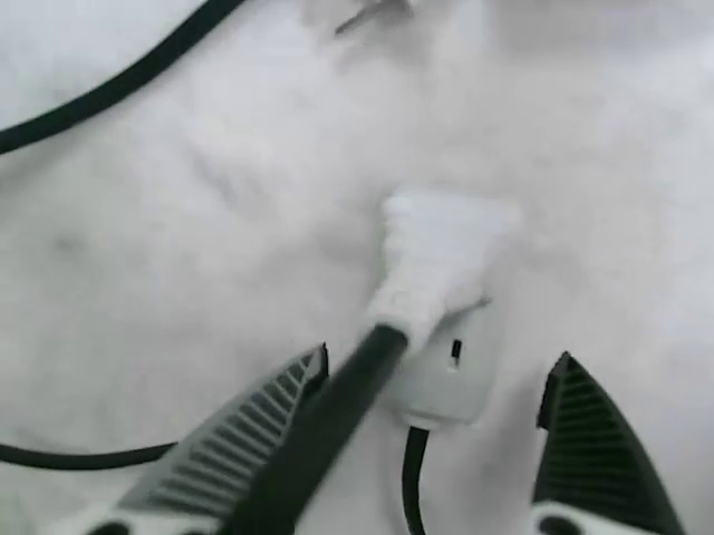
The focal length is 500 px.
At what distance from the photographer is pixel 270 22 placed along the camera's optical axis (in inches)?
4.57

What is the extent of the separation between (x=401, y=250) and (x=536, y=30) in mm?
58

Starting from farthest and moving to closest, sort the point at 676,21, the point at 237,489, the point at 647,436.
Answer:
the point at 647,436 → the point at 676,21 → the point at 237,489

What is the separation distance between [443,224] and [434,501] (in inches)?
3.37

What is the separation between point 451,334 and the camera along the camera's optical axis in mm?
113

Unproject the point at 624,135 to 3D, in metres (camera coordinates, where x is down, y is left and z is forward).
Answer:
(-0.031, -0.062, 0.117)

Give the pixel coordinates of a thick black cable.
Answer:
(325,428)

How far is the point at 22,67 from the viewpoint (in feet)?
0.40

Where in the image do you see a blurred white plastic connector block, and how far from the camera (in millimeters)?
(441, 269), 103 millimeters

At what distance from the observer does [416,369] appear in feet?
0.38

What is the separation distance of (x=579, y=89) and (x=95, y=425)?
0.16m

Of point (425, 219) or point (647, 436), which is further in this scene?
point (647, 436)

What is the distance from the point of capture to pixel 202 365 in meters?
0.14

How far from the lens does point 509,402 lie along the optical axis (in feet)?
0.45

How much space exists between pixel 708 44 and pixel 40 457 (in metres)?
0.18

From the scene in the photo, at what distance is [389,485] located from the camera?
147 millimetres

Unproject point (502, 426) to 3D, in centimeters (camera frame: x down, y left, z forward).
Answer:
(4.4, -4.0, 13.9)

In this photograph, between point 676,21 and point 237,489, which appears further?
point 676,21

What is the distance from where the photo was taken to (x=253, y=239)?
130 mm
